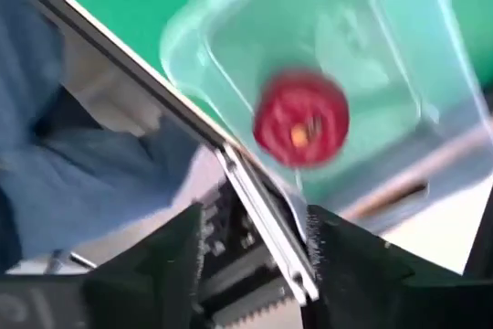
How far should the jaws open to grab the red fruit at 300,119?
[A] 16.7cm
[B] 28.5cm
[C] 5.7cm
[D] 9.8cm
C
